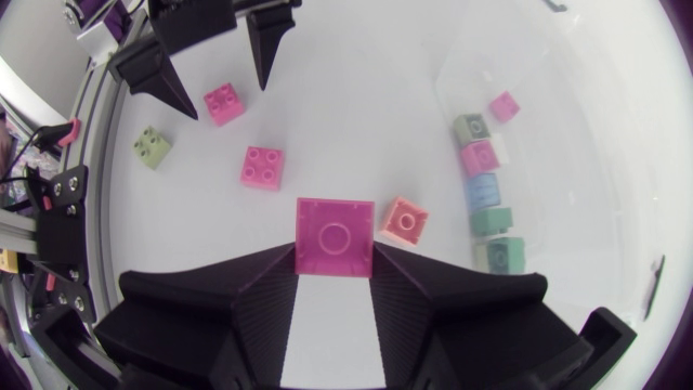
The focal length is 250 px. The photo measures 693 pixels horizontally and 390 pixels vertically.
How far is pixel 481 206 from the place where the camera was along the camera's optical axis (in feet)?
0.66

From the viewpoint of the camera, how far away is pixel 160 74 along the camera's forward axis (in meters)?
0.14

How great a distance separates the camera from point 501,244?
0.17 metres

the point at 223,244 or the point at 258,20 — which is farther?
the point at 223,244

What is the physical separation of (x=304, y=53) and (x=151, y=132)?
0.19 m

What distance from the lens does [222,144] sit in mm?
216

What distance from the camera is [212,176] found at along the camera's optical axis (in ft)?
0.68

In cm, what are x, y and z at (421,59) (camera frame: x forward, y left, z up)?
(27.5, -10.9, 15.9)

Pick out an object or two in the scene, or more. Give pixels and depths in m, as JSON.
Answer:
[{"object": "magenta brick", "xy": [334, 232], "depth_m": 0.098}]

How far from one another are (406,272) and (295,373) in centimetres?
18.6

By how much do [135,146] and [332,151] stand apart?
0.20 m

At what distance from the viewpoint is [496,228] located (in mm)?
185

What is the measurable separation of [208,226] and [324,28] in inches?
10.55

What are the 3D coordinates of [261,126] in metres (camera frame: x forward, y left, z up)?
(0.225, 0.072, 0.054)

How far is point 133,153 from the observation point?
0.664 feet

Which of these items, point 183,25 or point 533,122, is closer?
point 183,25

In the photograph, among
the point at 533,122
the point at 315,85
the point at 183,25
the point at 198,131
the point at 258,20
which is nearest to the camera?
the point at 183,25

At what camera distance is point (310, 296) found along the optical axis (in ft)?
0.62
